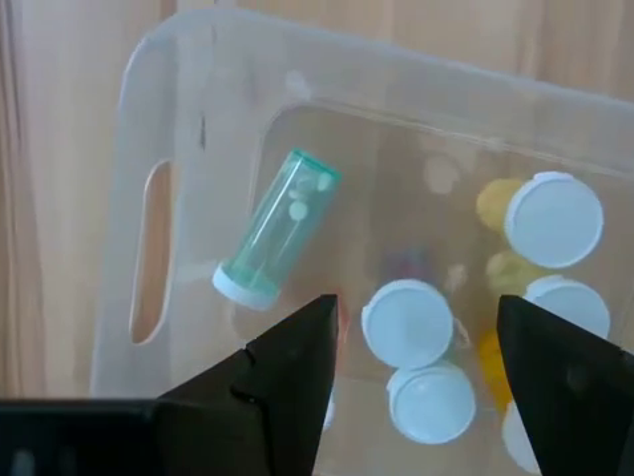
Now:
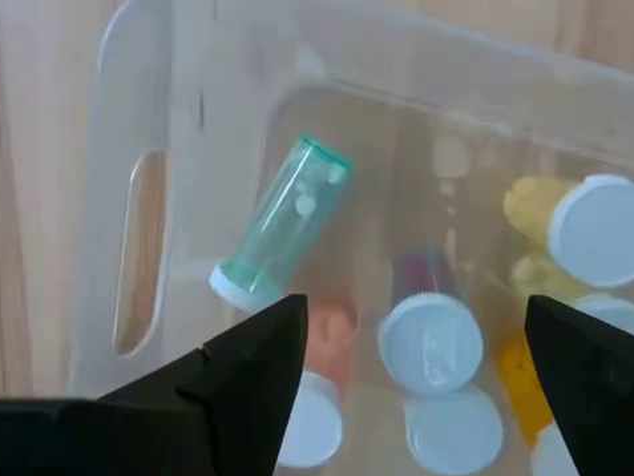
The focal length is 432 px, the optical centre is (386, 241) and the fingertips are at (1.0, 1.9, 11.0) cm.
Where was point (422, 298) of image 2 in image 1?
[400, 283]
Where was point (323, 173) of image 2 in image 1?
[313, 182]
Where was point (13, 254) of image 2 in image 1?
[32, 259]
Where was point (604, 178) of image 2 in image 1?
[549, 174]
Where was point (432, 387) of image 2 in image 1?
[410, 362]
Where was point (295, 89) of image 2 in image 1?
[286, 108]
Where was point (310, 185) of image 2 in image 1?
[301, 193]
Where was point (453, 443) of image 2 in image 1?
[431, 413]
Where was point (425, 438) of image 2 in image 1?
[406, 407]
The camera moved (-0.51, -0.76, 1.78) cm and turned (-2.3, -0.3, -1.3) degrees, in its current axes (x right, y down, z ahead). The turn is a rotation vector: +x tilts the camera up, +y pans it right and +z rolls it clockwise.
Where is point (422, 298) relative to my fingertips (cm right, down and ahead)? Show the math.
In image 1: (400, 283)
Lens distortion: small
Corrected for the turn = (400, 283) rotated by (2.3, 0.3, 1.3) degrees = (401, 266)
Shift in y = 266 − 298 = -32 px
Pixels from centre = 266 − 241 = 25 px
Depth = (focal length × move down − pixels from centre × move ahead) / shift = (432 × (-0.76) − 25 × 1.78) / (-32) = (-328.32 − 44.5) / (-32) = -372.82 / (-32) = 11.7 cm
Right of the camera = (x − centre x) × depth / focal length = (422 − 386) × 11.7 / 432 = 1.0 cm
Down from the camera = (y − centre y) × depth / focal length = (298 − 241) × 11.7 / 432 = 1.5 cm
Offset = (right, down, depth) − fingertips = (1.0, 1.5, 11.7) − (1.0, 1.9, 11.0) = (0.0, -0.4, 0.7) cm
Would the fingertips close on that exact spot? maybe
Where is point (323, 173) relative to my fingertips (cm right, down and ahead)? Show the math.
In image 1: (313, 182)
Lens distortion: small, but the point shifts too little to triangulate reliably
Estimated depth ≈ 15.3 cm
Right of the camera = (x − centre x) × depth / focal length = (323 − 386) × 15.3 / 432 = -2.2 cm
Down from the camera = (y − centre y) × depth / focal length = (173 − 241) × 15.3 / 432 = -2.4 cm
Offset = (right, down, depth) − fingertips = (-2.2, -2.4, 15.3) − (1.0, 1.9, 11.0) = (-3.2, -4.3, 4.3) cm
Would the fingertips close on that exact spot? no
